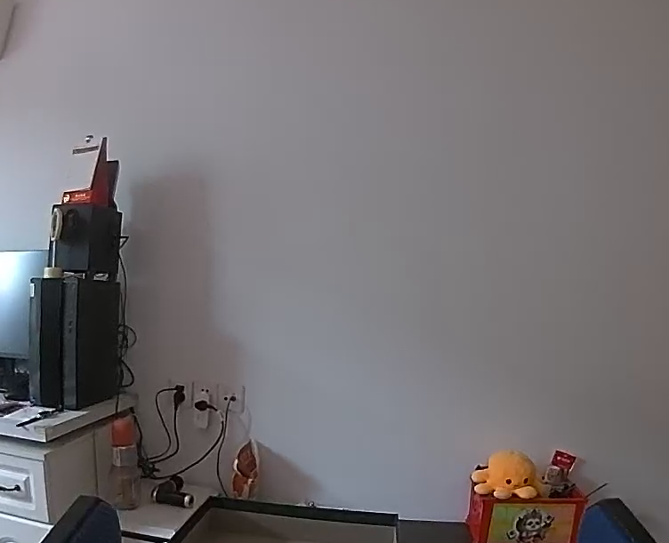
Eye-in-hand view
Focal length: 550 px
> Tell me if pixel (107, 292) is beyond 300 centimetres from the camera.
no
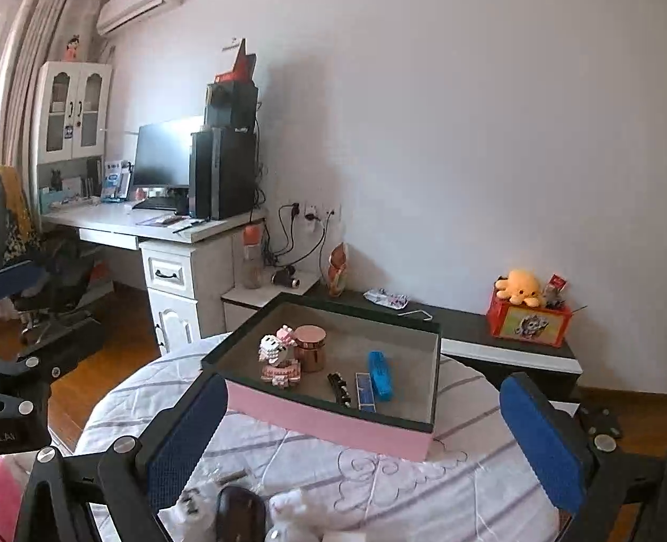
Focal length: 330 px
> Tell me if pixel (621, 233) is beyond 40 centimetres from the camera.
yes
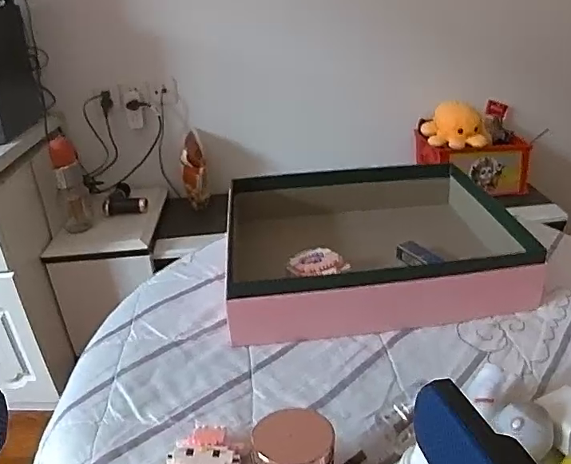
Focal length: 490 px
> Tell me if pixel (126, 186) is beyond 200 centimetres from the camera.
no
